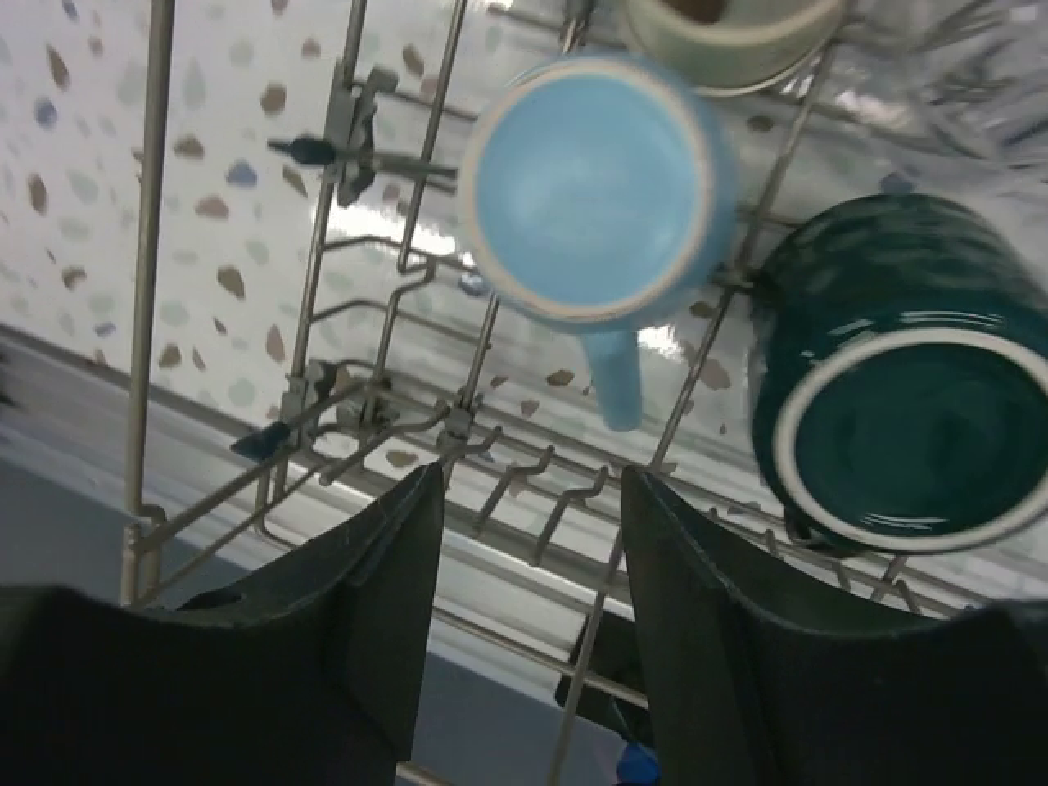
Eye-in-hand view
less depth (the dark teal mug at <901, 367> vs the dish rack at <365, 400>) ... The dark teal mug.
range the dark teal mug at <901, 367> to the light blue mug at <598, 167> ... 9 cm.
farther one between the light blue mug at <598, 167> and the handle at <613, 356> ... The handle.
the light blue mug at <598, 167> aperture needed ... 6 cm.
